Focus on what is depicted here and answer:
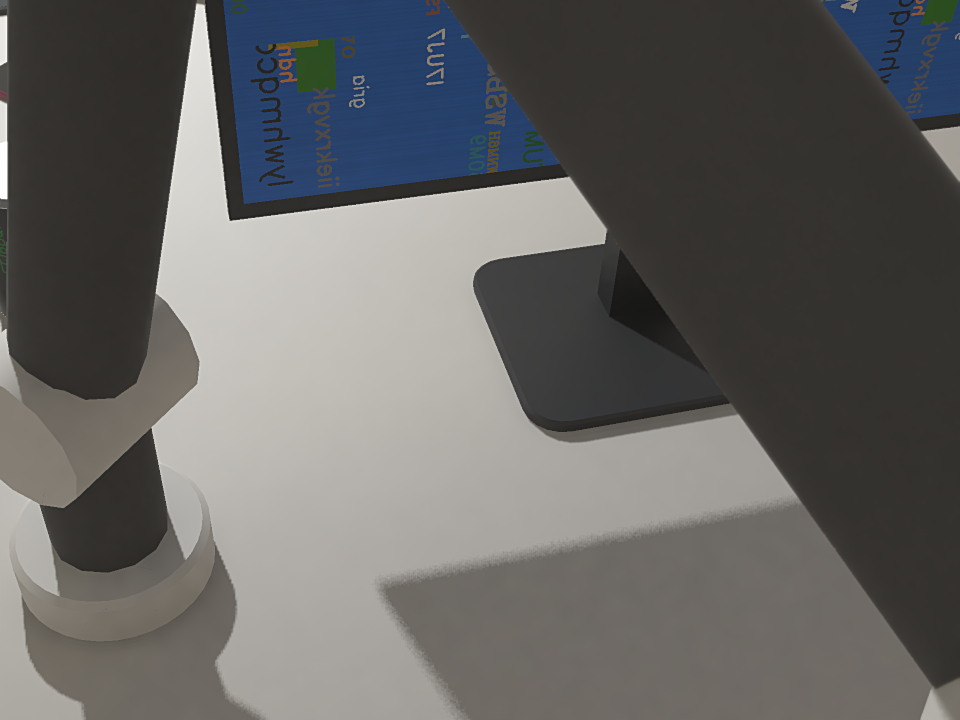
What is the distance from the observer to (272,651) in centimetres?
69.6

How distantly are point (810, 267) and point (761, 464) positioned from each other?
591 millimetres

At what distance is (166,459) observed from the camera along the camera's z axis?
79.1cm

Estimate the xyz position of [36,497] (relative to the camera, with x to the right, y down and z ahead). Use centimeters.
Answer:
(-21.7, 6.7, 62.4)

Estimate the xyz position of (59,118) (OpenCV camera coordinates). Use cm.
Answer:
(-15.0, -8.6, 45.4)

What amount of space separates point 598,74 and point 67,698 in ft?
1.760

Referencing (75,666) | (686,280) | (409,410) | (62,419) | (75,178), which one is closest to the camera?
(686,280)

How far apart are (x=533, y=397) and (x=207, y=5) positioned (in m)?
0.326

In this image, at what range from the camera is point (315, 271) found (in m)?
0.926

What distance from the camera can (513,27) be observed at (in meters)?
0.260

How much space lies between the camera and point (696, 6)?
244 millimetres

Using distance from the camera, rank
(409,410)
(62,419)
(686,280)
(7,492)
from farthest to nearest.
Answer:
(409,410)
(7,492)
(62,419)
(686,280)

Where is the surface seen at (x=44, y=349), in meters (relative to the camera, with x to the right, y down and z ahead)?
(-0.191, -0.005, 0.561)

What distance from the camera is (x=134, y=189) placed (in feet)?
1.609

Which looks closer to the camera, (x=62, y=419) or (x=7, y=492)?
(x=62, y=419)

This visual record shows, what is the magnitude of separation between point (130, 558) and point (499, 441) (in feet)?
0.802

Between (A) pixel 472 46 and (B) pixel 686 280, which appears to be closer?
(B) pixel 686 280

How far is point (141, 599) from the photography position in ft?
2.223

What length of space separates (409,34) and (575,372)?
0.267 m

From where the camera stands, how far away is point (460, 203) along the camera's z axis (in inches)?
39.05

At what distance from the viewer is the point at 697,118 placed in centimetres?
24.3

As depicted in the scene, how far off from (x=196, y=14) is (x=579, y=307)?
1.704 ft

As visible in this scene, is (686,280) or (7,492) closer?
(686,280)
